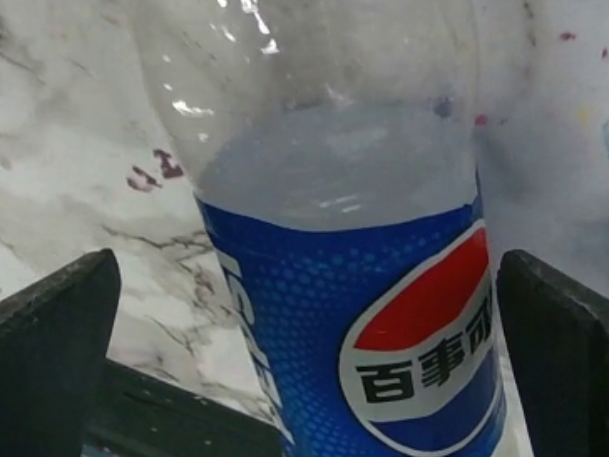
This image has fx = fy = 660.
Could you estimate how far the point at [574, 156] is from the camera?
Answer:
About 5.9 in.
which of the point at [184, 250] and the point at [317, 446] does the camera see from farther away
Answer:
The point at [184, 250].
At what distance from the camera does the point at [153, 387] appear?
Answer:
About 9.7 in.
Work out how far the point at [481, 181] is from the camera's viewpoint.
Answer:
About 6.3 in.
